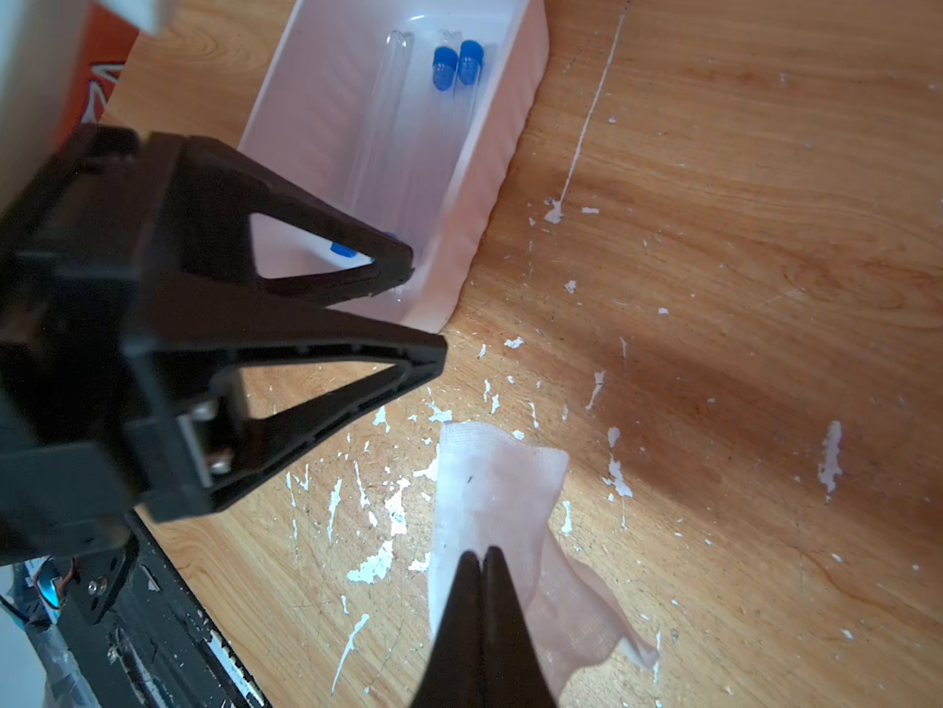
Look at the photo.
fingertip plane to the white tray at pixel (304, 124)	24.7 centimeters
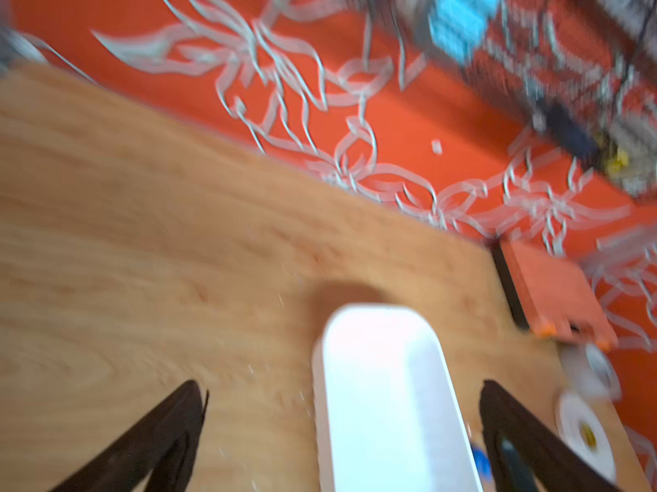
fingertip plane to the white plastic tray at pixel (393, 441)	12.9 centimeters
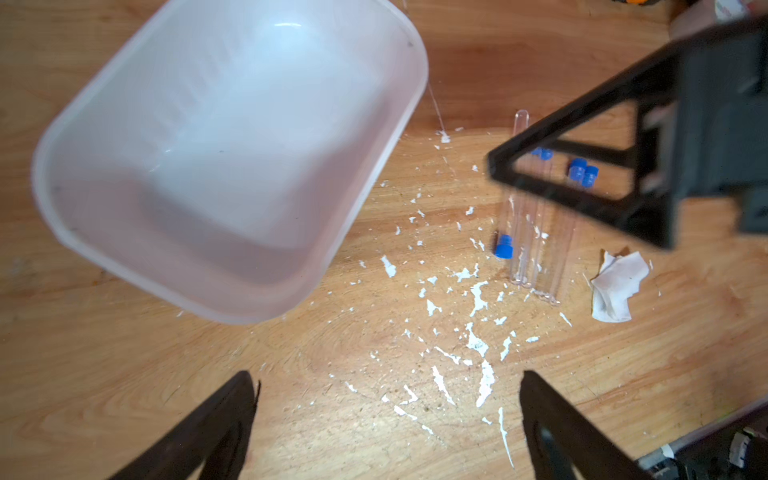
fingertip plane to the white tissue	18.7 centimeters
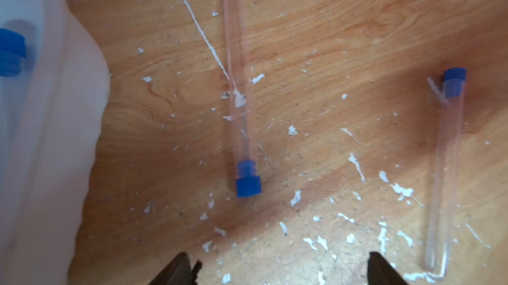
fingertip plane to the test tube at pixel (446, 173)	9.5 centimeters
